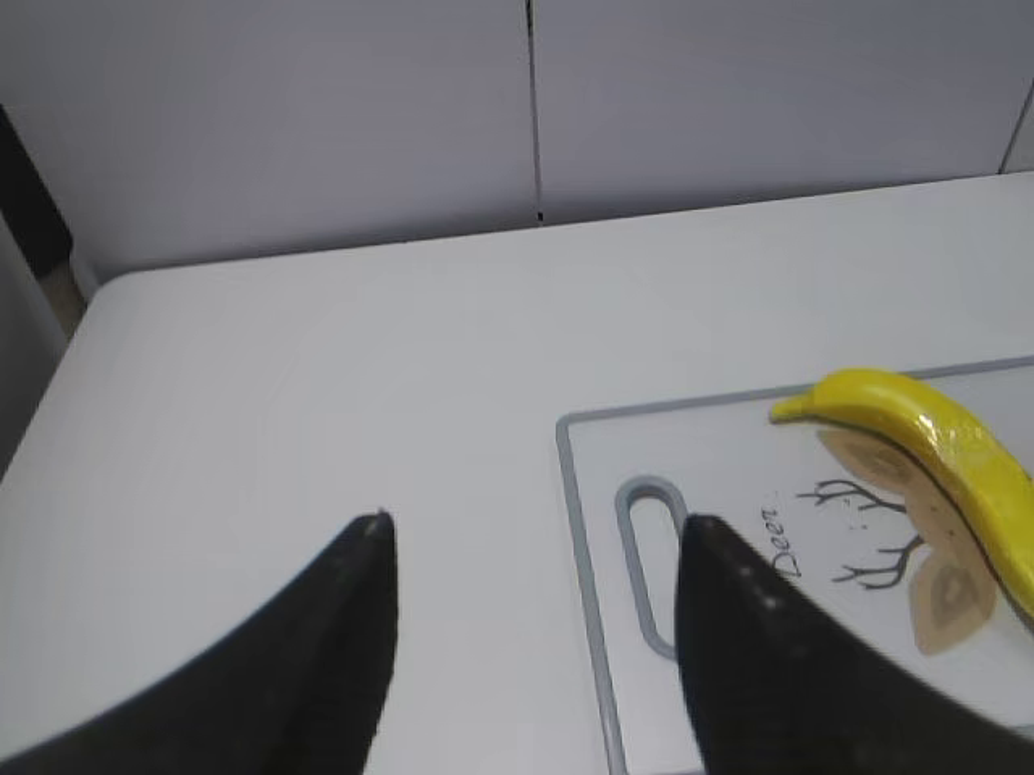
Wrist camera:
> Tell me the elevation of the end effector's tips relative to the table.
The tips are 29 centimetres up.
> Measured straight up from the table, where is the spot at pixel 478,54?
It's 15 centimetres up.
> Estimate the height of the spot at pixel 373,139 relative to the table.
Its height is 9 centimetres.
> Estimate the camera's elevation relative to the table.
It's 40 centimetres up.
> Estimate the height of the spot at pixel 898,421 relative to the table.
Its height is 3 centimetres.
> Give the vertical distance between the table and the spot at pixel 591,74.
It's 12 centimetres up.
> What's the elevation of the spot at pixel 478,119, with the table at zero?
Its height is 10 centimetres.
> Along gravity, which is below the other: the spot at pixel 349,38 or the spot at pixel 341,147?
It's the spot at pixel 341,147.
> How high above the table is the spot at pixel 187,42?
It's 19 centimetres up.
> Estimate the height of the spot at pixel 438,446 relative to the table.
It's 0 centimetres up.
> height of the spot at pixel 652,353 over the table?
Its height is 0 centimetres.
